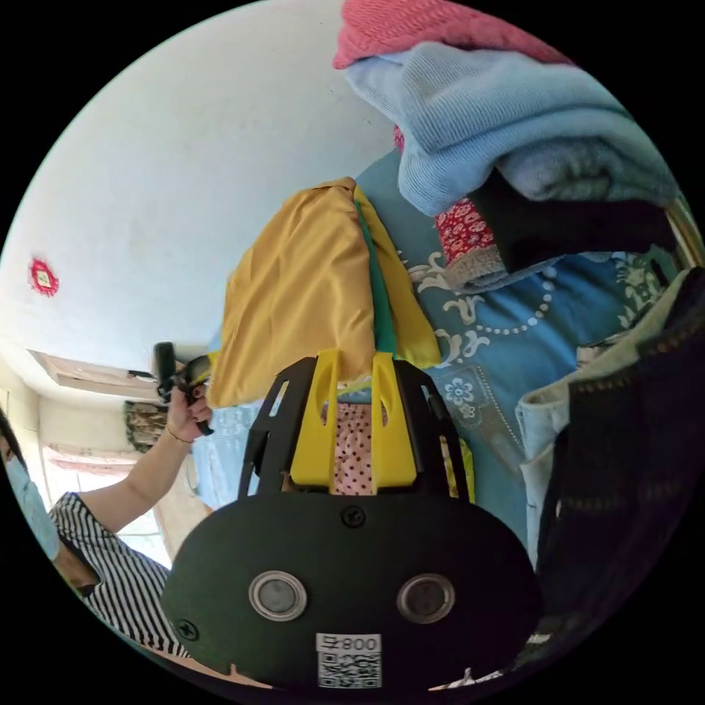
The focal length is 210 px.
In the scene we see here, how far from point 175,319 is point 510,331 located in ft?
4.50

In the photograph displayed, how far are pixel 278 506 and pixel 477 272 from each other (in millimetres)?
266

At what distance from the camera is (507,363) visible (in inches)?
8.81

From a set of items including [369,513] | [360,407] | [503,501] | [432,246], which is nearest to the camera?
[369,513]

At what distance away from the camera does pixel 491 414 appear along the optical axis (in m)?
0.23

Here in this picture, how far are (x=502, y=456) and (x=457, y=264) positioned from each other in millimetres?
256

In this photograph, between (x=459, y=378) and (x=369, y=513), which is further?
(x=459, y=378)

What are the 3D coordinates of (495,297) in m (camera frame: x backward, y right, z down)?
(-0.237, 0.195, -0.084)

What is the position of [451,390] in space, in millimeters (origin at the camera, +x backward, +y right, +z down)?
(-271, 138, 44)

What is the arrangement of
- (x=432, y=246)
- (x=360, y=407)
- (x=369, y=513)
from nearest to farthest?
(x=369, y=513) < (x=432, y=246) < (x=360, y=407)

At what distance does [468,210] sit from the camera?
19.4 cm

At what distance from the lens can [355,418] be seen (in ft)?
1.20

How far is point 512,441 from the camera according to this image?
0.21m

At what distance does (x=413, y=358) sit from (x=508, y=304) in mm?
154

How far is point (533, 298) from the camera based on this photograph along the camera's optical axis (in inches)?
7.86

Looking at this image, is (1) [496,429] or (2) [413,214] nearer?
(1) [496,429]

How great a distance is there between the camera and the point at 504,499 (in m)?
0.20

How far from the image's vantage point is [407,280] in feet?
0.99

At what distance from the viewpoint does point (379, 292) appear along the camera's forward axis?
280 mm

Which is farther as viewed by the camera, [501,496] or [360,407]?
[360,407]

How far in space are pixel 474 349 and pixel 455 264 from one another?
11.5 centimetres

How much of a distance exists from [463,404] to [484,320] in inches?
4.69

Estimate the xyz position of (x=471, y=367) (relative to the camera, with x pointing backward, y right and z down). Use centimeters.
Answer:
(-25.6, 16.1, 1.2)
